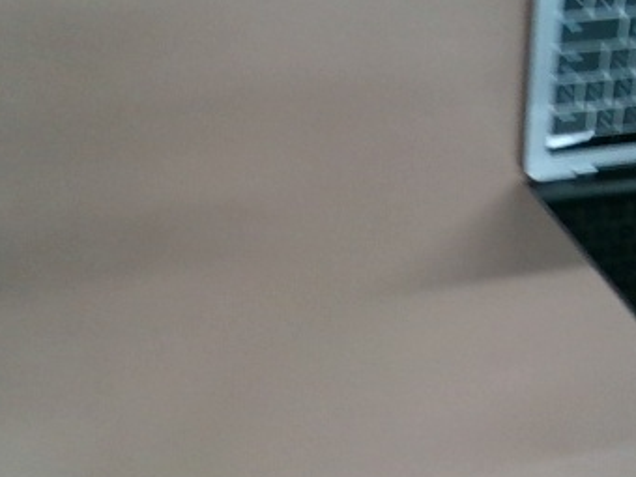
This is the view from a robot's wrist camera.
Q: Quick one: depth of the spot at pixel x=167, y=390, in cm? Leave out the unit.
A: 50.9
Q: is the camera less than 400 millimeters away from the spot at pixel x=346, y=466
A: nope
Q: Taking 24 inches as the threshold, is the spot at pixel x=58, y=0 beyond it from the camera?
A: nope
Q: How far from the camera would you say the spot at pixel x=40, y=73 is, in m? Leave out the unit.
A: 0.406
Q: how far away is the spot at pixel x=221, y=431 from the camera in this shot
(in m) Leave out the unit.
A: 0.533
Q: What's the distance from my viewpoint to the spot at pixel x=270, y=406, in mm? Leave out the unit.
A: 530
